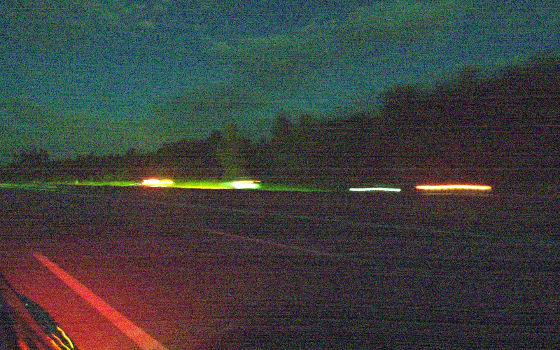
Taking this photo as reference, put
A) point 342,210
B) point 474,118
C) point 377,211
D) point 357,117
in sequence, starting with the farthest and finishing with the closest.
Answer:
point 357,117, point 474,118, point 342,210, point 377,211

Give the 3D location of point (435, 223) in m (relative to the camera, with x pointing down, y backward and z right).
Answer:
(1.42, -8.55, 4.68)

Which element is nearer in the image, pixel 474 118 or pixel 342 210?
pixel 342 210

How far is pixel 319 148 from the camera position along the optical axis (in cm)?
4033

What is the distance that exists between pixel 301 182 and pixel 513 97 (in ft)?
76.8

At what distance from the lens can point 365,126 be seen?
33.7 metres

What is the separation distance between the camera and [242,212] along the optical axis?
498 inches

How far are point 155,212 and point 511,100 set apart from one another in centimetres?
2793

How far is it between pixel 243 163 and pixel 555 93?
4136 cm

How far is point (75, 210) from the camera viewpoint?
1445 centimetres

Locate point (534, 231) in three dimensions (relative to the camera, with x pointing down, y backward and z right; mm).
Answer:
(1357, -7127, 6329)

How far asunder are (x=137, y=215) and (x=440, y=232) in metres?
10.9

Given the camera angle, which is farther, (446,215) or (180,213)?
(180,213)

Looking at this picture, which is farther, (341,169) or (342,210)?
(341,169)

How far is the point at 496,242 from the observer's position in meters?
6.22

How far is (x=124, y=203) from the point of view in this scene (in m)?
18.0

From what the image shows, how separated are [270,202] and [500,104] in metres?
23.6

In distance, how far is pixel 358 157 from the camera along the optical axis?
114 ft

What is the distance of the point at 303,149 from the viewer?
3974 centimetres

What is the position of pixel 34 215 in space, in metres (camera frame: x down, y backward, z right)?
(1.73, -12.41, -10.29)

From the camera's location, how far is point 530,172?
24000 millimetres

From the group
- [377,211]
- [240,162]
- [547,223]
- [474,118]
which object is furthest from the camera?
[240,162]

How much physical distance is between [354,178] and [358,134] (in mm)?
5421
